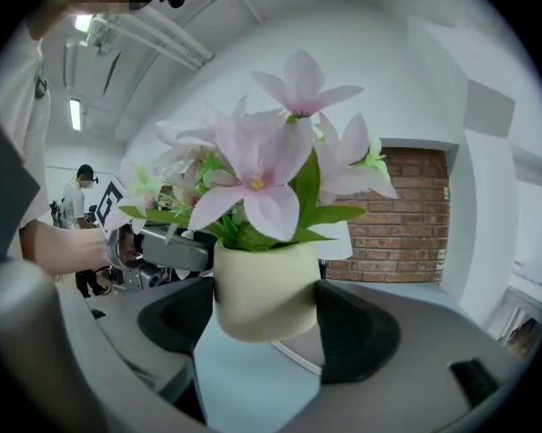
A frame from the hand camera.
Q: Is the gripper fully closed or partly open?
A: Partly open, around a pot
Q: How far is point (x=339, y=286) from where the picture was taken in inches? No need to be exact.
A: 3 inches
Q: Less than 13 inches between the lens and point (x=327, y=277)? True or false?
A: False
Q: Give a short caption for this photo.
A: Gripper holding a pot of pink flowers
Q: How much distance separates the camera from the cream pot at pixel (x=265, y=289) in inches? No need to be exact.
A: 3 inches
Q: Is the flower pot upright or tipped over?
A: The flower pot is upright.
